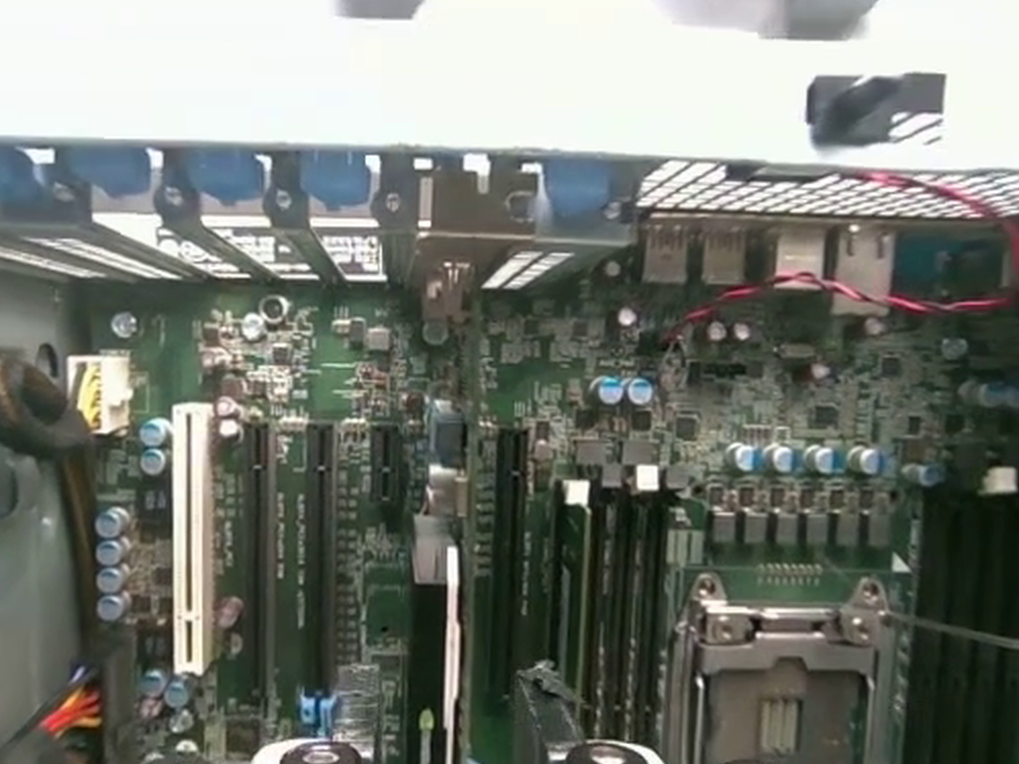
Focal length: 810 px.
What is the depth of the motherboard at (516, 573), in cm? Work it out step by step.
Physical size ≈ 27.2 cm
Edges: (100, 616), (917, 532)
Apparent size = √((917 − 100)² + (616 − 532)²) = 821 px
Distance = focal length × physical size / apparent size = 810 × 27.2 / 821 = 26.8 cm
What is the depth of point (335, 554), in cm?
26.5
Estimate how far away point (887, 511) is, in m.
0.267
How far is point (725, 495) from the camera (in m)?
0.266
